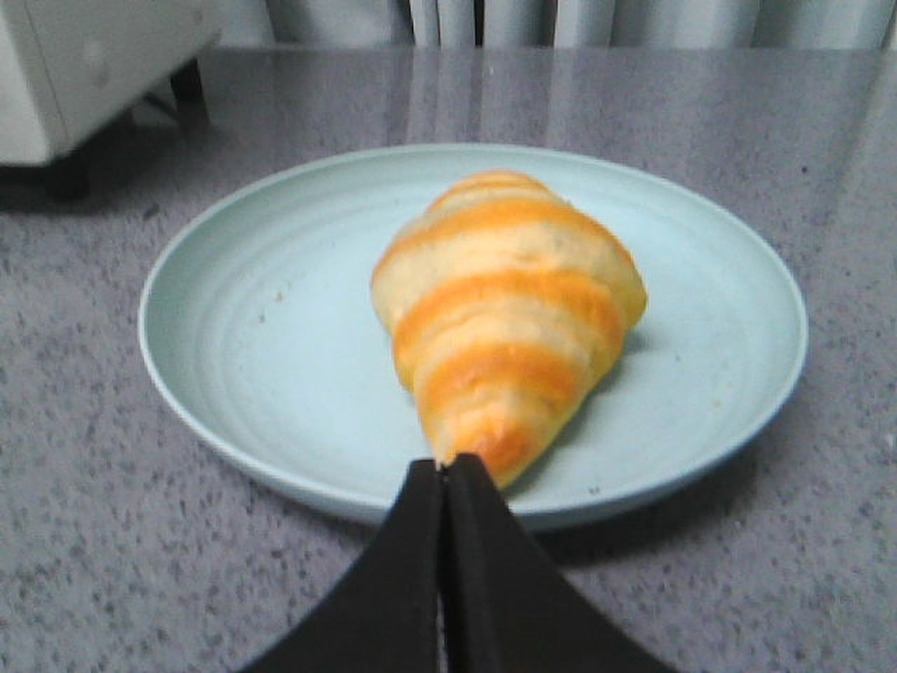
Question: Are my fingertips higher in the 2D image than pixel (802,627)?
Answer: yes

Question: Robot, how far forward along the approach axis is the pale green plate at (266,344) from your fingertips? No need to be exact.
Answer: about 0.11 meters

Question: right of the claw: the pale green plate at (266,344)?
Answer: no

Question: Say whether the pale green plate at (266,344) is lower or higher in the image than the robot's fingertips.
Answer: higher

